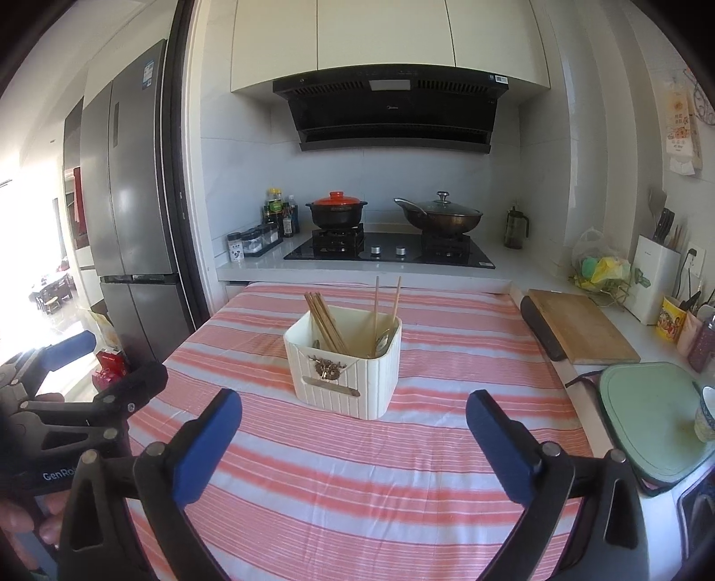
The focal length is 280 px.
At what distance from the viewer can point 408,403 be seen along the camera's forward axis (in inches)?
16.97

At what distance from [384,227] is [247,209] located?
25.97 inches

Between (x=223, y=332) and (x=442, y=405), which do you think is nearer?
(x=442, y=405)

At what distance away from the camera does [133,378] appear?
106 millimetres

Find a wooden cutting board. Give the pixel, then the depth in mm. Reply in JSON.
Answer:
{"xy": [581, 330], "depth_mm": 445}

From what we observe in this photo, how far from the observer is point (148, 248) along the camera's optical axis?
89.7 cm

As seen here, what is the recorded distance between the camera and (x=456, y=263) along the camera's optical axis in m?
0.88

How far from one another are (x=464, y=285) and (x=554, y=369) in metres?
0.40

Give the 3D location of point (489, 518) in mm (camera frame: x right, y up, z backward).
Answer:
(169, -259, -235)

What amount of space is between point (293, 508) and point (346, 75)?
46.39 inches

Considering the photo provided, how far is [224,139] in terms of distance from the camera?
2.764 feet

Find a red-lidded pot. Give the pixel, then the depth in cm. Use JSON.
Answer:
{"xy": [338, 212], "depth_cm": 100.7}

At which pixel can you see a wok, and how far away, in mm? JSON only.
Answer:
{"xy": [440, 219], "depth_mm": 886}

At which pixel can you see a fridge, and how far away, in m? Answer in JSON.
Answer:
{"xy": [130, 214], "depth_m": 0.843}

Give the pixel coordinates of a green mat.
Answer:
(647, 410)

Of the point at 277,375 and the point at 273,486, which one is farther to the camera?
the point at 277,375

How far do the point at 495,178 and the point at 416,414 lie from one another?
1.21 metres

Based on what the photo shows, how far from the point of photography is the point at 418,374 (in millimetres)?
489

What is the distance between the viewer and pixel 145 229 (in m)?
0.86

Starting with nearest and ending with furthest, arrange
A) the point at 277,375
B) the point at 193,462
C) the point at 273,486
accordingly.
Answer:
the point at 193,462 → the point at 273,486 → the point at 277,375

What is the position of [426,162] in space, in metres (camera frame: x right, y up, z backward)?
(0.348, 0.699, -1.139)

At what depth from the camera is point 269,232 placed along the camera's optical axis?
3.716ft
